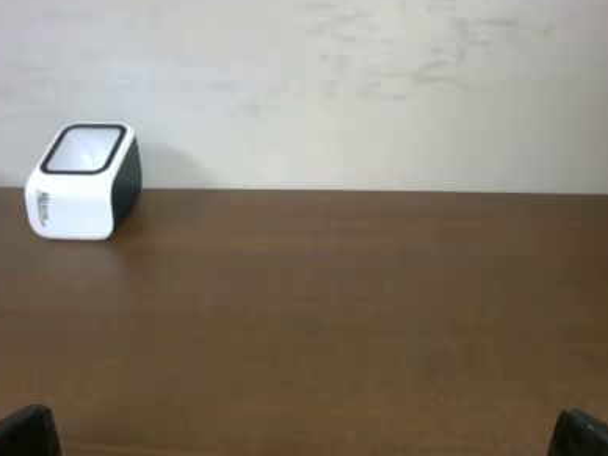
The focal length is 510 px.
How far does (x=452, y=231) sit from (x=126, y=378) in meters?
0.352

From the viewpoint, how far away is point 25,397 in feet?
1.069

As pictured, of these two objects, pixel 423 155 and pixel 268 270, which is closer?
pixel 268 270

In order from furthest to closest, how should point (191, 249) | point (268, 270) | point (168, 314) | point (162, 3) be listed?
point (162, 3), point (191, 249), point (268, 270), point (168, 314)

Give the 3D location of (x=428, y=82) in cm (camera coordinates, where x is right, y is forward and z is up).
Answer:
(14.0, 57.7, 16.3)

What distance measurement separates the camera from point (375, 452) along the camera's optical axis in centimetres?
28.8

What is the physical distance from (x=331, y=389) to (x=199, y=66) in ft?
1.323

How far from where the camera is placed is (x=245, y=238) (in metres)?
0.522

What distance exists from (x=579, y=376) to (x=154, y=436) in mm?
282

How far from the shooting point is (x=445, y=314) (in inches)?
16.02

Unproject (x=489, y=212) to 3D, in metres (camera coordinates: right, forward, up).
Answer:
(0.211, 0.578, 0.017)

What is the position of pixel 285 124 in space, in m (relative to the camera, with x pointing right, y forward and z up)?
(-0.021, 0.605, 0.122)

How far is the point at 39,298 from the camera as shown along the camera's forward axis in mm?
427

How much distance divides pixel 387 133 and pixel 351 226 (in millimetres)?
133

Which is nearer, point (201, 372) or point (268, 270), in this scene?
point (201, 372)

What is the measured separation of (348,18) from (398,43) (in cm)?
6.1

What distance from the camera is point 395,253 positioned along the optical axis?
49.4 cm

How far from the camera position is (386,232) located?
53.5 centimetres

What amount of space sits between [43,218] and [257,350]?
0.289 meters

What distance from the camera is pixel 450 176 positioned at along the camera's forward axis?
0.626 meters

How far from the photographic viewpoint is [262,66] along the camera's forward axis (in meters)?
0.576

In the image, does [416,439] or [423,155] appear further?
[423,155]

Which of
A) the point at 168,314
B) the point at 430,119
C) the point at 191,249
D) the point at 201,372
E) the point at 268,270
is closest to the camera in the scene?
the point at 201,372
